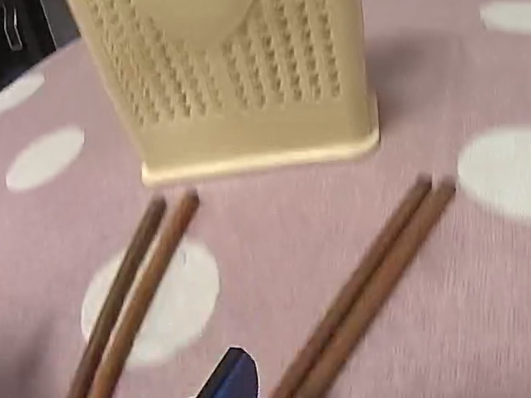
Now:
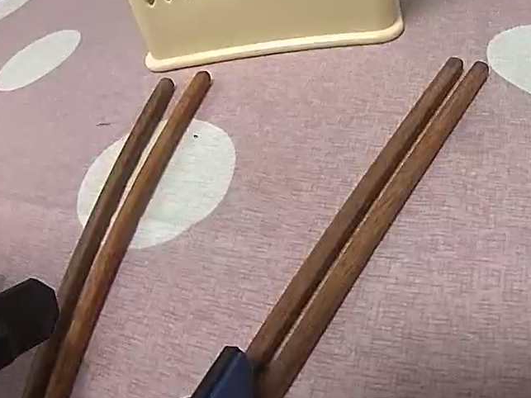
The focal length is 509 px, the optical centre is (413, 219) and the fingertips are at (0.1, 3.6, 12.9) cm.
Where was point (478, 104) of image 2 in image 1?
[443, 223]
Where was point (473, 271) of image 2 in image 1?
out of view
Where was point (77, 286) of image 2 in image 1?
[81, 397]
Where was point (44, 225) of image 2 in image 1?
[51, 334]
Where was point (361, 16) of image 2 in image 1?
[336, 132]
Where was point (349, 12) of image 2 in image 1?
[325, 130]
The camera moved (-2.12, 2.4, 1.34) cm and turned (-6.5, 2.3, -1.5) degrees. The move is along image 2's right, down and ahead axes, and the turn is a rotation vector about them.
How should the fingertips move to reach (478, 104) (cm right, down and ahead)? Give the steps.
Match in image 1: (443, 223)
Lens distortion: small
With the camera's turn undone = (443, 223) rotated by (6.5, -2.3, 1.5) degrees = (423, 166)
Disparity in y = 166 − 104 = 62 px
Pixels from centre = 166 − 219 = -53 px
Depth = (focal length × move down − pixels from centre × move ahead) / disparity = (509 × 2.4 − (-53) × 1.34) / 62 = (1221.6 − (-71.02)) / 62 = 1292.62 / 62 = 20.8 cm
Right of the camera = (x − centre x) × depth / focal length = (478 − 413) × 20.8 / 509 = 2.7 cm
Down from the camera = (y − centre y) × depth / focal length = (104 − 219) × 20.8 / 509 = -4.7 cm
Offset = (right, down, depth) − fingertips = (2.7, -4.7, 20.8) − (0.1, 3.6, 12.9) = (2.6, -8.3, 7.9) cm
Between the fingers? no
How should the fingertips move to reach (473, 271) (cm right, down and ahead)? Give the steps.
Match in image 1: out of view, so can't triangulate
Depth ≈ 14.7 cm
Right of the camera = (x − centre x) × depth / focal length = (473 − 413) × 14.7 / 509 = 1.7 cm
Down from the camera = (y − centre y) × depth / focal length = (271 − 219) × 14.7 / 509 = 1.5 cm
Offset = (right, down, depth) − fingertips = (1.7, 1.5, 14.7) − (0.1, 3.6, 12.9) = (1.6, -2.1, 1.8) cm
Between the fingers? no
